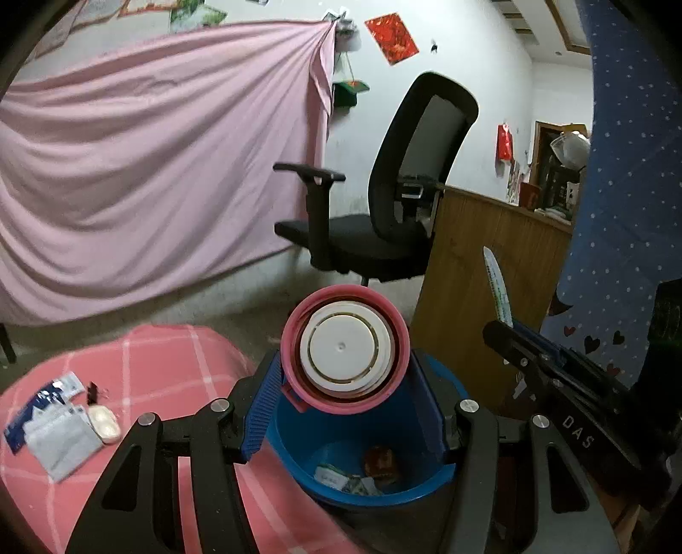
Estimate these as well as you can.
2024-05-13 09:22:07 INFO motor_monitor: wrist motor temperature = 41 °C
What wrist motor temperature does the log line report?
The log line reports a wrist motor temperature of 41 °C.

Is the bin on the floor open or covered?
The bin is open at the top.

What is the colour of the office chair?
Black

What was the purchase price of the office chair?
The price of the chair cannot be determined from the photo.

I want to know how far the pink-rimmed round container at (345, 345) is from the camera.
Roughly 11.3 centimeters.

